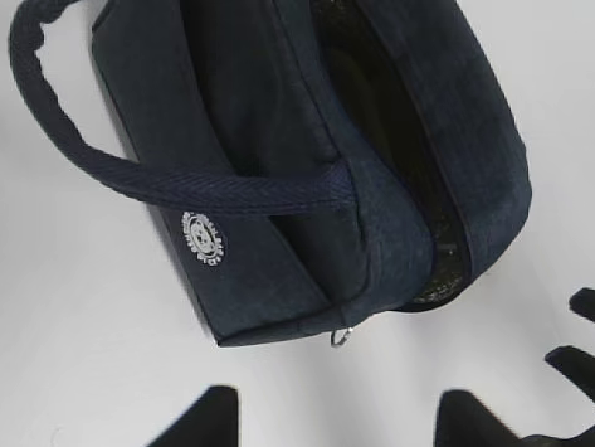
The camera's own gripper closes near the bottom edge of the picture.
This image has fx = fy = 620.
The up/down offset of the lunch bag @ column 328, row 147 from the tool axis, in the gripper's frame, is 34 millimetres up.
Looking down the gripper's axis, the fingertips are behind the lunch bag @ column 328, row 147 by 146 millimetres.
